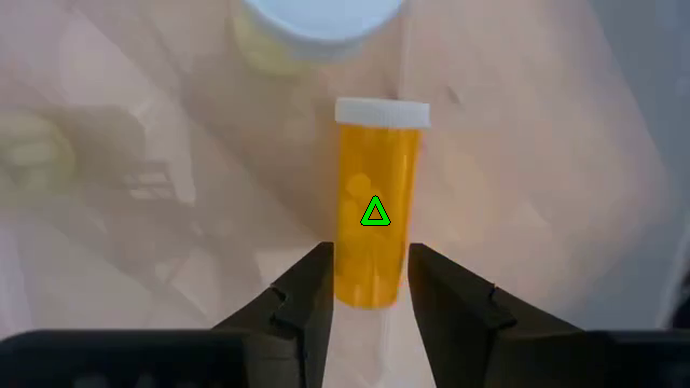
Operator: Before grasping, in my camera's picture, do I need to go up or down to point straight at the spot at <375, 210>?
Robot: Up.
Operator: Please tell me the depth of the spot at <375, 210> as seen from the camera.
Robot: Approximately 93 millimetres.
